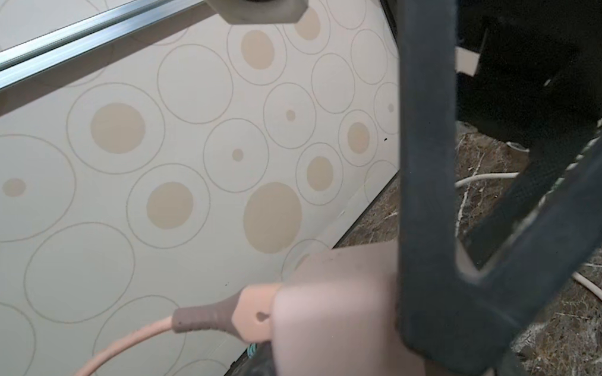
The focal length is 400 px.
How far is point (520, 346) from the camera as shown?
37.3 centimetres

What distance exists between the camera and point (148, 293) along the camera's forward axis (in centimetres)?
57.4

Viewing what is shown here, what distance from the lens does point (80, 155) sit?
52.0 cm

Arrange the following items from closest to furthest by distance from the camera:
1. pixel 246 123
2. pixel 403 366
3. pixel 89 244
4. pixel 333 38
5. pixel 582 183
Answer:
pixel 582 183 → pixel 403 366 → pixel 89 244 → pixel 246 123 → pixel 333 38

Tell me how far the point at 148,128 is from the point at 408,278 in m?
0.540

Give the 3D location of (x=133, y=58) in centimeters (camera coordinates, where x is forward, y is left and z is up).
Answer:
(54.0, 20.5, 15.6)

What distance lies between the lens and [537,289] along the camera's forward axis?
0.199 feet

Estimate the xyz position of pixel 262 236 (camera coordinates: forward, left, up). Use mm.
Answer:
(662, 53, -68)

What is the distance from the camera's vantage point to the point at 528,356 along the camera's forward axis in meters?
0.362

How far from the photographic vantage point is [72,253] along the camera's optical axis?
0.524 metres

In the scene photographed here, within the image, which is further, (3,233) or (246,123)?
(246,123)

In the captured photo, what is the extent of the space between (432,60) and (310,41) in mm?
666

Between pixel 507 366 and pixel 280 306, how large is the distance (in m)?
0.049

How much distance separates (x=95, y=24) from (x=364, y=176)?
484mm

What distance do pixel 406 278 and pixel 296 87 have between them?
638mm

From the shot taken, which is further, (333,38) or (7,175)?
(333,38)

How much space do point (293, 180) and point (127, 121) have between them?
0.841 ft

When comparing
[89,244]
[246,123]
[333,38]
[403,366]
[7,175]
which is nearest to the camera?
[403,366]

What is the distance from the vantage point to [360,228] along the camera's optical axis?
693 mm

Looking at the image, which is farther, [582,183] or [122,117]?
[122,117]

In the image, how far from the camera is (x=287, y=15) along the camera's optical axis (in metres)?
0.132

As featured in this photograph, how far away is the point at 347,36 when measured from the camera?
73.7 cm

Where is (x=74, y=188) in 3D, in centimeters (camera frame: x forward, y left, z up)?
(52.1, 24.9, 0.4)
